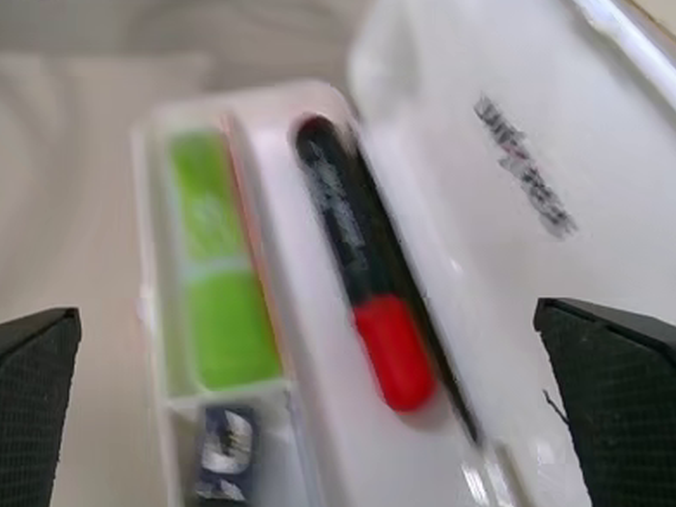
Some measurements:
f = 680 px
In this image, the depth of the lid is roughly 16.6 cm.
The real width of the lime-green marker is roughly 2.2 cm.
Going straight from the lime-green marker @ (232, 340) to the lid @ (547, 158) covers 9.7 cm.
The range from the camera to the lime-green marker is 19.9 cm.
